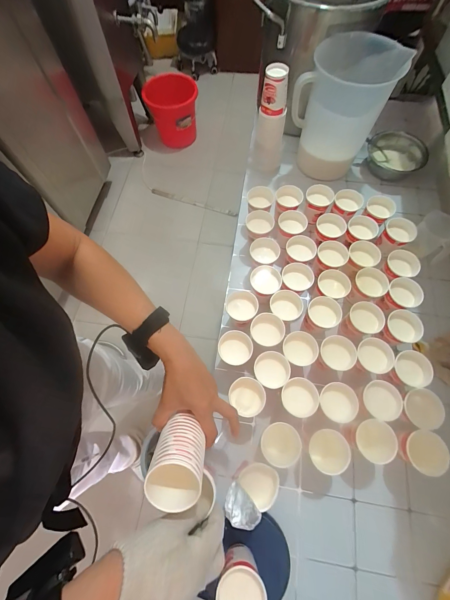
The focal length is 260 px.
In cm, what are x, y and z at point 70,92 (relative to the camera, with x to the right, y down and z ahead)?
(-74.0, -99.3, 125.1)

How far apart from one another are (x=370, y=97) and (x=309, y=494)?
2.662 feet

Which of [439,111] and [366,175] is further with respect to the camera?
[439,111]

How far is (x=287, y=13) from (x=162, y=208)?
1.345 metres

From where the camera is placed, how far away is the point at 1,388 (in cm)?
18.5

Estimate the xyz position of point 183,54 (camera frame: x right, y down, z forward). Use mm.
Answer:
(-344, -2028, 2159)

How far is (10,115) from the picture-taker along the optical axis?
120.7 cm

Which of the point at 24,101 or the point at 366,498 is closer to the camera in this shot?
the point at 366,498

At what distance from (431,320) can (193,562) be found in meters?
0.660

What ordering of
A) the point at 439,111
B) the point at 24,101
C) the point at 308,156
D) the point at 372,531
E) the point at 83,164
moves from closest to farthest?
1. the point at 372,531
2. the point at 308,156
3. the point at 439,111
4. the point at 24,101
5. the point at 83,164

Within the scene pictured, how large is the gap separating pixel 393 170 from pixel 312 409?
2.272 ft

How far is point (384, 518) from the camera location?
0.478 metres

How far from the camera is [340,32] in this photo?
607 millimetres

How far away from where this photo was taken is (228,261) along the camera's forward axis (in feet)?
5.526

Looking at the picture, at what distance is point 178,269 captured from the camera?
74.47 inches

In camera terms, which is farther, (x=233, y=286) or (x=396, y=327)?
(x=233, y=286)

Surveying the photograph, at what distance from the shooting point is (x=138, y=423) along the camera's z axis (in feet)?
3.989

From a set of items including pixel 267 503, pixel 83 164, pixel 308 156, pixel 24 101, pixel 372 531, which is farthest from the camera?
pixel 83 164

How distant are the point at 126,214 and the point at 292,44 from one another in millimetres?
1478

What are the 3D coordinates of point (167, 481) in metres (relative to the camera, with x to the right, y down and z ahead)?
(-0.075, 0.238, 0.342)

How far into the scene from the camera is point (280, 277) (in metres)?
0.572

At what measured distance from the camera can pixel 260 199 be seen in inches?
27.10

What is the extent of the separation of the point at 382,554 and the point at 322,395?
0.948ft
